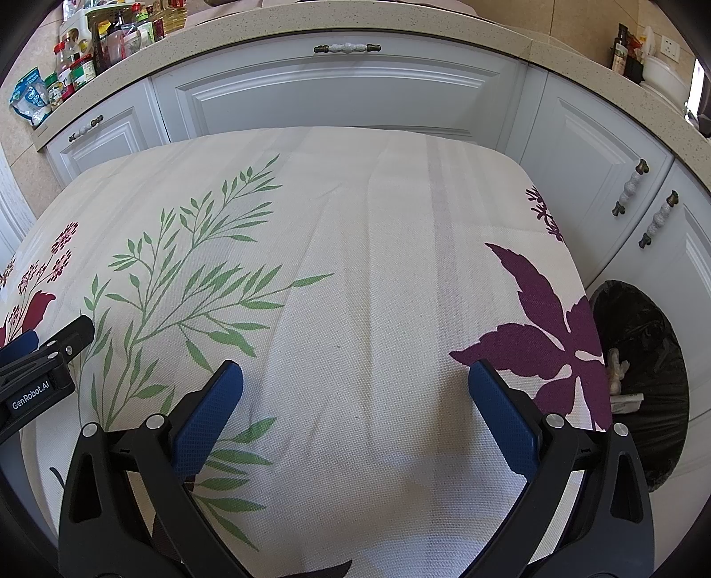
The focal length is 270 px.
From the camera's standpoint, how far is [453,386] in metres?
0.106

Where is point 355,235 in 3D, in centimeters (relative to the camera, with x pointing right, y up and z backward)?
(-0.1, 2.9, -15.7)

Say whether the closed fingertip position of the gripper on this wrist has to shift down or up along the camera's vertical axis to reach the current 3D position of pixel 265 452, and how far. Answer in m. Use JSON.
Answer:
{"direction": "down", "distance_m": 0.029}

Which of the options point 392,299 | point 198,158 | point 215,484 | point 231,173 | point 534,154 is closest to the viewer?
point 215,484

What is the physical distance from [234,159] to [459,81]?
0.493 m

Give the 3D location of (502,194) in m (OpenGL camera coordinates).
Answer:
(0.118, 0.075, -0.191)

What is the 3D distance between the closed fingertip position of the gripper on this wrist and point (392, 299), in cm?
3.4

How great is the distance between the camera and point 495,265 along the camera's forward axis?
14.6 centimetres

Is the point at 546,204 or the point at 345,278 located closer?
the point at 345,278

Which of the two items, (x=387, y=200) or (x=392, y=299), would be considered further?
(x=387, y=200)

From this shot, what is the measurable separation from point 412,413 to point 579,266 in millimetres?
539

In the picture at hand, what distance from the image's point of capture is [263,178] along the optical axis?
0.199 meters

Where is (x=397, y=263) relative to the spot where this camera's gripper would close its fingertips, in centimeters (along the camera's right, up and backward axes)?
(2.1, 4.9, -1.6)

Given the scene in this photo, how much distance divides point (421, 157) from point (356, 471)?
0.768ft

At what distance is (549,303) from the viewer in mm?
130

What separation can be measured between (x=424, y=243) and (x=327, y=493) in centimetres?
13.5

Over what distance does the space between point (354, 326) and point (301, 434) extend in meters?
0.053

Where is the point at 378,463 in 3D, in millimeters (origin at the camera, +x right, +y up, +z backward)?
(8, -67, -88)

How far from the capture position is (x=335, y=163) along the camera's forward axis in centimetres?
20.9

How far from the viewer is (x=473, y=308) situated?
0.129 metres

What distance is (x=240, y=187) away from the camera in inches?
7.54

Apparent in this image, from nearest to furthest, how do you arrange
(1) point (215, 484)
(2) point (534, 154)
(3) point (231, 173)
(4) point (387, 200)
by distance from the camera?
(1) point (215, 484)
(4) point (387, 200)
(3) point (231, 173)
(2) point (534, 154)

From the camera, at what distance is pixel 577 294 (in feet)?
0.440

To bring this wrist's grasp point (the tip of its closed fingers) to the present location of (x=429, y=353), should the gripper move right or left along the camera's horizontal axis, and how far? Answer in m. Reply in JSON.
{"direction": "right", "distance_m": 0.031}

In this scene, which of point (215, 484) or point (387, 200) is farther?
point (387, 200)

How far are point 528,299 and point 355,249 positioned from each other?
0.102 m

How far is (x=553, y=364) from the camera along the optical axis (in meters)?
0.108
